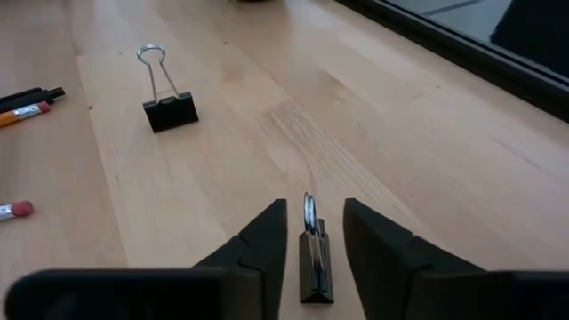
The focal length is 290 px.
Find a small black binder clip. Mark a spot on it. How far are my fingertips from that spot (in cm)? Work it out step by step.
Where the fingertips would meet: pixel (313, 210), depth: about 10.9 cm
Small black binder clip: pixel (316, 292), depth: about 12.3 cm
Forward = object depth - fingertip depth = 12.3 - 10.9 = 1.4 cm
Right of the fingertips: about 0.3 cm
Down from the fingertips: about 3.8 cm
Straight-line distance = sqrt(forward^2 + right^2 + down^2) = sqrt(1.4^2 + 0.3^2 + 3.8^2) = 4.1 cm
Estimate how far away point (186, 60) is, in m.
0.265
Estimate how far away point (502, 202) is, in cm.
16.4
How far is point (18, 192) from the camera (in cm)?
16.4
